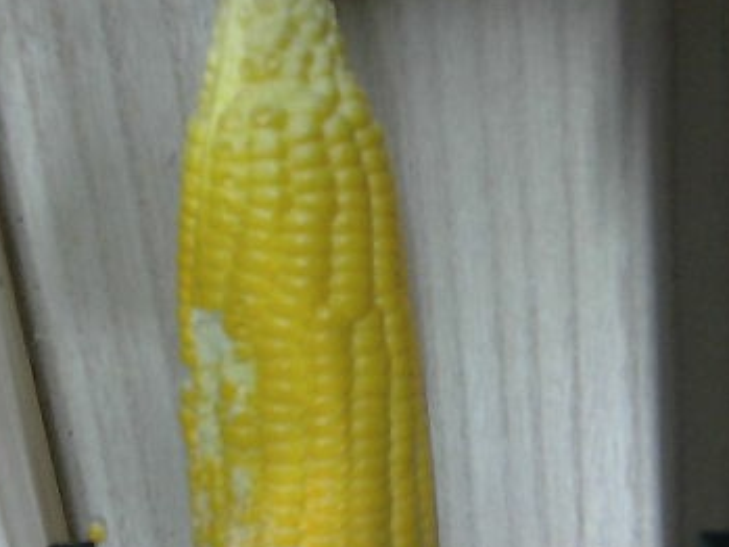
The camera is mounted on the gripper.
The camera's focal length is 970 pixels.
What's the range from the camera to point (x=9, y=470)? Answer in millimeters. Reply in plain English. Point (x=9, y=470) has a depth from the camera of 197 millimeters.
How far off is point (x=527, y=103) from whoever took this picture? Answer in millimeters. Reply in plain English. Relative to the camera, point (x=527, y=103) sits at a depth of 222 millimeters.
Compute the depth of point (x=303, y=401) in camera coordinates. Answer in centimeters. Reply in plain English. The z-distance from the camera to point (x=303, y=401) is 18.6 centimeters.
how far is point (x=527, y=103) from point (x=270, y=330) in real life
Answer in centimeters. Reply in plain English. In the real scene, point (x=270, y=330) and point (x=527, y=103) are separated by 8.4 centimeters, point to point.
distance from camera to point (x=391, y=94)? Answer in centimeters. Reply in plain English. Point (x=391, y=94) is at a depth of 22.0 centimeters.
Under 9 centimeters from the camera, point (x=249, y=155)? No
